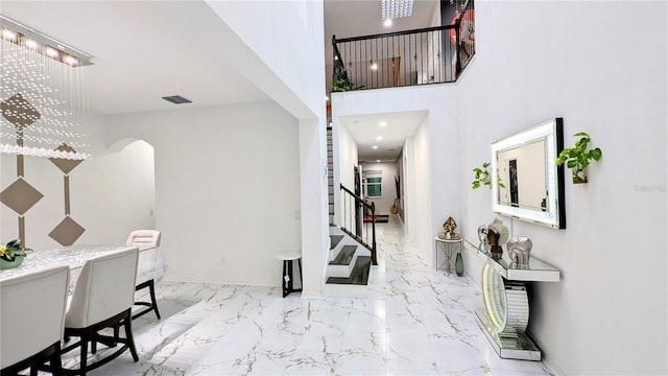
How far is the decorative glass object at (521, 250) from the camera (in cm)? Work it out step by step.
Endpoints: (520, 236), (520, 268)
Real size ≈ 26.5 cm
Size in pixels = 268 − 236 = 32 px
Focal length ≈ 270 px
Depth = focal length × real size ÷ size in pixels = 270 × 26.5 ÷ 32 = 223.6 cm
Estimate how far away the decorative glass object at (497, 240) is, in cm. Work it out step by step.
Endpoints: (497, 216), (499, 258)
Real size ≈ 40.1 cm
Size in pixels = √((499 − 497)² + (258 − 216)²) = 42 px
Depth = focal length × real size ÷ size in pixels = 270 × 40.1 ÷ 42 = 257.8 cm
